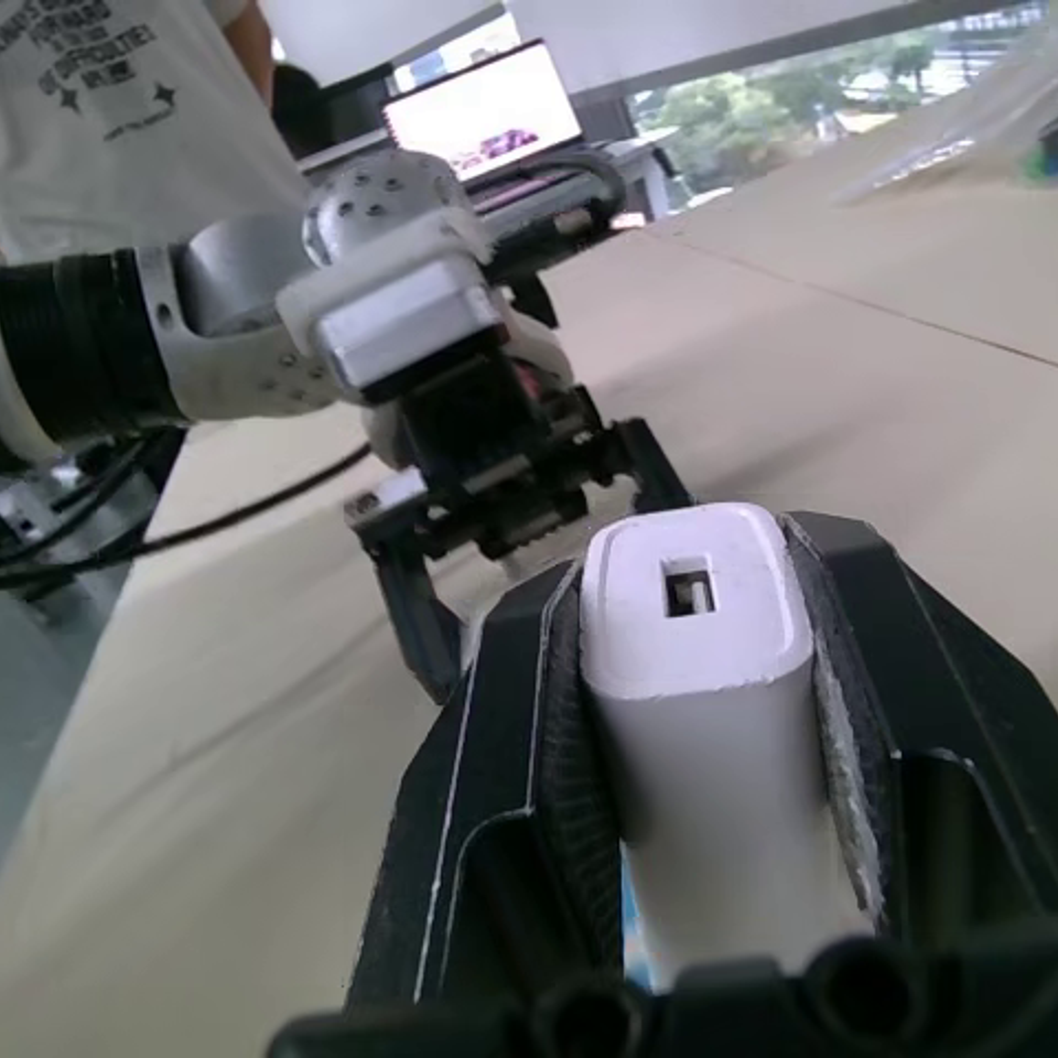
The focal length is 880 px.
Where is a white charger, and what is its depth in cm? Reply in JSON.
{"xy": [704, 706], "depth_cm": 7.5}
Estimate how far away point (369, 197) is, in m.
0.243
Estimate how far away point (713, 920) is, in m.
0.090
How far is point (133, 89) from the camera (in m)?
1.002
